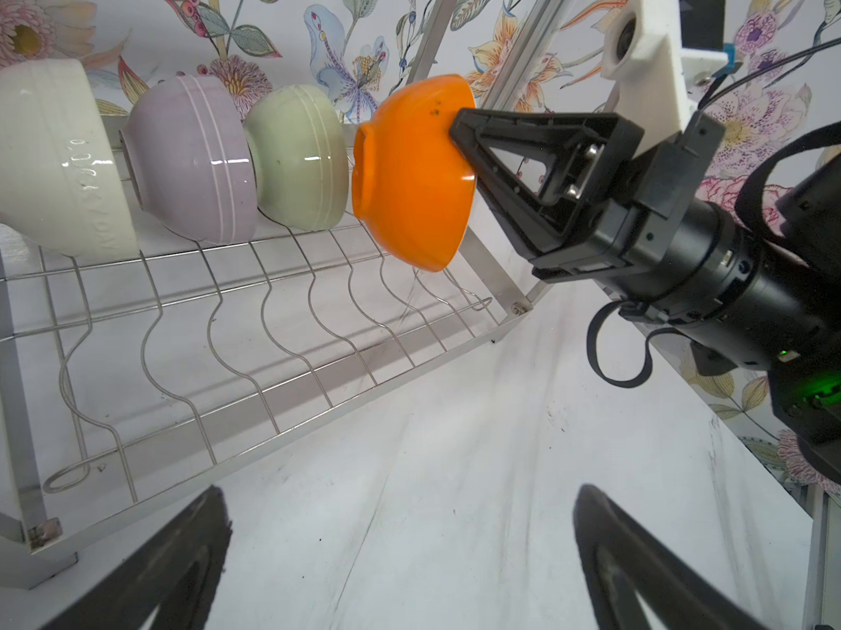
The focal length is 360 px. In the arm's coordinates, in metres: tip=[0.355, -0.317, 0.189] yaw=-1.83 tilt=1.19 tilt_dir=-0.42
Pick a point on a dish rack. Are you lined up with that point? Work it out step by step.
Dish rack: pixel (171, 370)
Spot straight below the gripper: (295, 577)
Gap right in the picture ~ -0.111 m
Gap up in the picture ~ 0.114 m
Picture right, in the arm's axes = (cos(yaw), sin(yaw)) = (cos(-1.83), sin(-1.83)) = (-0.256, -0.967)
Picture up, in the arm's axes = (-sin(yaw), cos(yaw)) = (0.967, -0.256)
Move = gap right * picture right + gap up * picture up = -0.111 * (-0.256, -0.967) + 0.114 * (0.967, -0.256) = (0.139, 0.078) m
Target = tip + move = (0.355, -0.317) + (0.139, 0.078) = (0.494, -0.239) m
Distance to move = sqrt(0.139**2 + 0.078**2) = 0.159 m
Lined up (within 0.02 m)? 0.159 >= 0.02, so no
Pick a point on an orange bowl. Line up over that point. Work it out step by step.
Orange bowl: pixel (412, 176)
Spot straight below the gripper: (295, 577)
Gap right in the picture ~ 0.009 m
Gap up in the picture ~ 0.158 m
Picture right, in the arm's axes = (cos(yaw), sin(yaw)) = (cos(-1.83), sin(-1.83)) = (-0.256, -0.967)
Picture up, in the arm's axes = (-sin(yaw), cos(yaw)) = (0.967, -0.256)
Move = gap right * picture right + gap up * picture up = 0.009 * (-0.256, -0.967) + 0.158 * (0.967, -0.256) = (0.150, -0.049) m
Target = tip + move = (0.355, -0.317) + (0.150, -0.049) = (0.505, -0.366) m
Distance to move = sqrt(0.150**2 + (-0.049)**2) = 0.158 m
Lined up already (within 0.02 m)? 0.158 >= 0.02, so no
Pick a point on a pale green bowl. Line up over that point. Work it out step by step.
Pale green bowl: pixel (289, 125)
Spot straight below the gripper: (295, 577)
Gap right in the picture ~ -0.069 m
Gap up in the picture ~ 0.248 m
Picture right, in the arm's axes = (cos(yaw), sin(yaw)) = (cos(-1.83), sin(-1.83)) = (-0.256, -0.967)
Picture up, in the arm's axes = (-sin(yaw), cos(yaw)) = (0.967, -0.256)
Move = gap right * picture right + gap up * picture up = -0.069 * (-0.256, -0.967) + 0.248 * (0.967, -0.256) = (0.257, 0.003) m
Target = tip + move = (0.355, -0.317) + (0.257, 0.003) = (0.612, -0.314) m
Distance to move = sqrt(0.257**2 + 0.003**2) = 0.257 m
Lined up already (within 0.02 m)? 0.257 >= 0.02, so no
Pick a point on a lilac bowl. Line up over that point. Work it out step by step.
Lilac bowl: pixel (184, 138)
Spot straight below the gripper: (295, 577)
Gap right in the picture ~ -0.123 m
Gap up in the picture ~ 0.198 m
Picture right, in the arm's axes = (cos(yaw), sin(yaw)) = (cos(-1.83), sin(-1.83)) = (-0.256, -0.967)
Picture up, in the arm's axes = (-sin(yaw), cos(yaw)) = (0.967, -0.256)
Move = gap right * picture right + gap up * picture up = -0.123 * (-0.256, -0.967) + 0.198 * (0.967, -0.256) = (0.223, 0.068) m
Target = tip + move = (0.355, -0.317) + (0.223, 0.068) = (0.578, -0.249) m
Distance to move = sqrt(0.223**2 + 0.068**2) = 0.233 m
Lined up already (within 0.02 m)? 0.233 >= 0.02, so no
